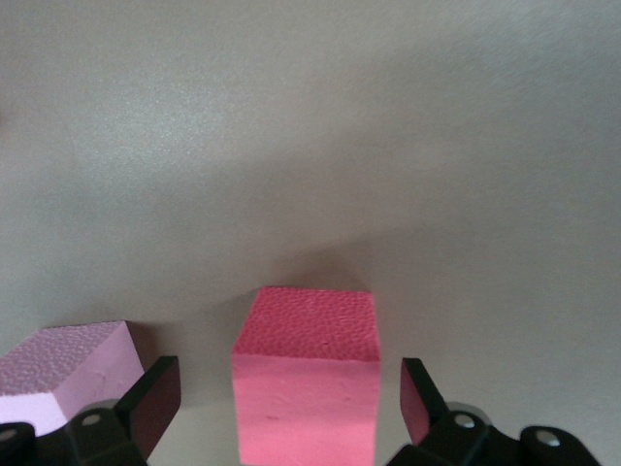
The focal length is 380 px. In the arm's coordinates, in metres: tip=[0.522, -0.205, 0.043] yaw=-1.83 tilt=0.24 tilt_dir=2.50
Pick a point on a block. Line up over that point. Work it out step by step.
Block: pixel (307, 345)
Where the gripper would land: (289, 379)
Error right in the picture ≈ 0.007 m
Error up in the picture ≈ 0.019 m
Picture right, in the arm's axes = (cos(yaw), sin(yaw)) = (cos(-1.83), sin(-1.83)) = (-0.256, -0.967)
Picture up, in the arm's axes = (-sin(yaw), cos(yaw)) = (0.967, -0.256)
Move = error right × picture right + error up × picture up = 0.007 × (-0.256, -0.967) + 0.019 × (0.967, -0.256) = (0.017, -0.012) m
New position = tip + move = (0.522, -0.205) + (0.017, -0.012) = (0.539, -0.217) m
Length of the move = √(0.017² + (-0.012)²) = 0.021 m
Already lined up (within 0.02 m)? 0.021 ≥ 0.02, so no
